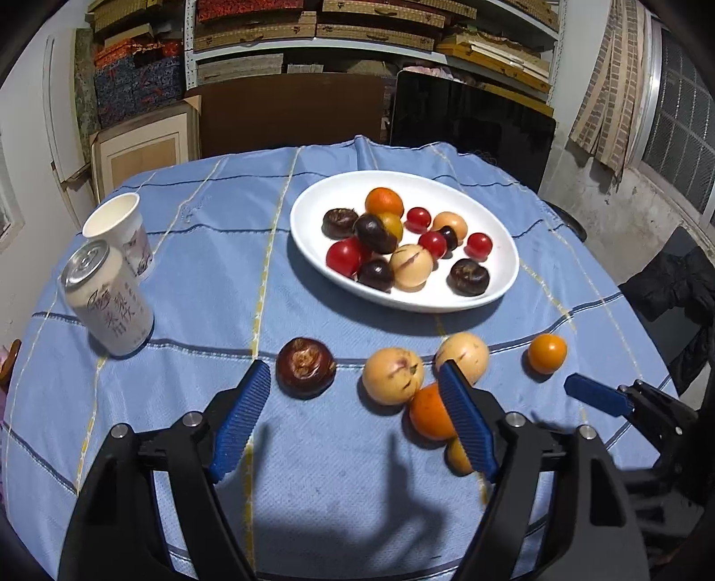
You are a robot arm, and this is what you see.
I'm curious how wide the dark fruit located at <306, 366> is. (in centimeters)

Approximately 4.1 centimeters.

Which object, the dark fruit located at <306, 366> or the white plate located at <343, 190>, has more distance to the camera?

The white plate.

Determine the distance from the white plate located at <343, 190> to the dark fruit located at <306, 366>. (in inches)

Approximately 9.8 inches.

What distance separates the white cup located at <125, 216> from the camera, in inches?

Approximately 7.2 inches.

